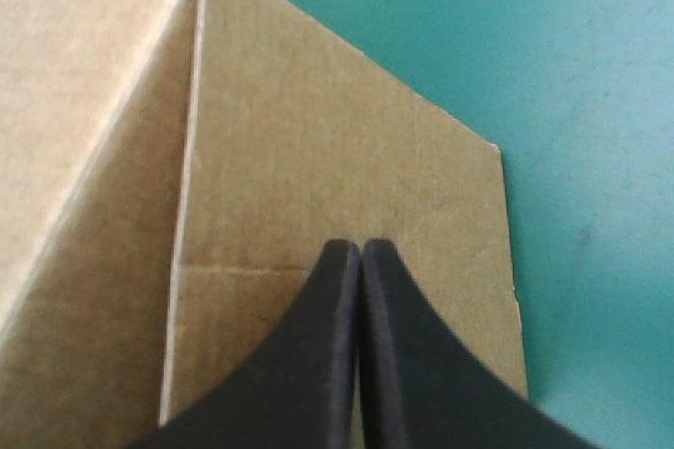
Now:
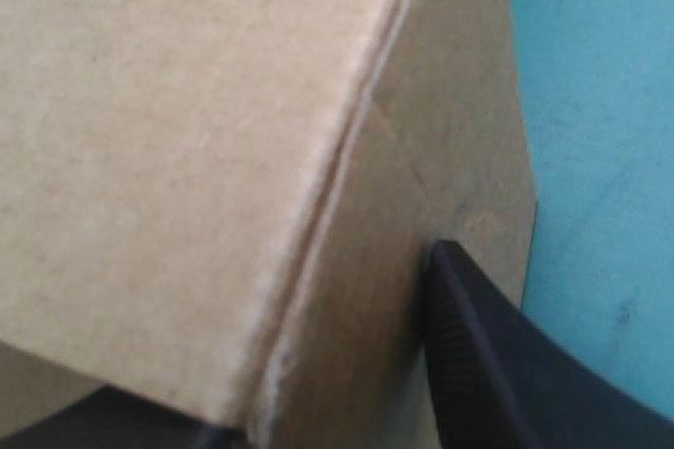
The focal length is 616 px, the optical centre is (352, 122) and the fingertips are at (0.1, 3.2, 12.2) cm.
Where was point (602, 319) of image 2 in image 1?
[565, 244]
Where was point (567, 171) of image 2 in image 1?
[525, 114]
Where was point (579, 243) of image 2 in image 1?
[541, 178]
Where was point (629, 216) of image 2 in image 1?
[583, 147]
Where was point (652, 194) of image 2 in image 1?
[602, 123]
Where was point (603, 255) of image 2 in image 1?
[563, 187]
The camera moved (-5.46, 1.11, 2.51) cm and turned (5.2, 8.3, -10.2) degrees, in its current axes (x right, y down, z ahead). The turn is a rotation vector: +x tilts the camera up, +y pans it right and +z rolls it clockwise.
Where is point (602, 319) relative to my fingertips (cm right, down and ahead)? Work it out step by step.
Same point in image 1: (565, 244)
Lens distortion: small
With the camera's turn undone = (565, 244) rotated by (-5.2, -8.3, 10.2) degrees = (444, 326)
Parallax in x = 444 − 602 = -158 px
Pixels from centre = 444 − 352 = 92 px
Depth = (focal length × move right − pixels from centre × move ahead) ÷ parallax = (616 × (-5.46) − 92 × 2.51) ÷ (-158) = (-3363.36 − 230.92) ÷ (-158) = -3594.28 ÷ (-158) = 22.7 cm
Right of the camera = (x − centre x) × depth ÷ focal length = (602 − 352) × 22.7 ÷ 616 = 9.2 cm
Down from the camera = (y − centre y) × depth ÷ focal length = (319 − 122) × 22.7 ÷ 616 = 7.3 cm
Offset = (right, down, depth) − fingertips = (9.2, 7.3, 22.7) − (0.1, 3.2, 12.2) = (9.1, 4.1, 10.5) cm
Between the fingers? no
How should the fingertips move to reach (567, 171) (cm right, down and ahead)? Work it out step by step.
Same point in image 1: (525, 114)
Lens distortion: small
With the camera's turn undone = (525, 114) rotated by (-5.2, -8.3, 10.2) degrees = (427, 191)
Parallax in x = 427 − 567 = -140 px
Pixels from centre = 427 − 352 = 75 px
Depth = (focal length × move right − pixels from centre × move ahead) ÷ parallax = (616 × (-5.46) − 75 × 2.51) ÷ (-140) = (-3363.36 − 188.25) ÷ (-140) = -3551.61 ÷ (-140) = 25.4 cm
Right of the camera = (x − centre x) × depth ÷ focal length = (567 − 352) × 25.4 ÷ 616 = 8.9 cm
Down from the camera = (y − centre y) × depth ÷ focal length = (171 − 122) × 25.4 ÷ 616 = 2.0 cm
Offset = (right, down, depth) − fingertips = (8.9, 2.0, 25.4) − (0.1, 3.2, 12.2) = (8.8, -1.2, 13.2) cm
Between the fingers? no
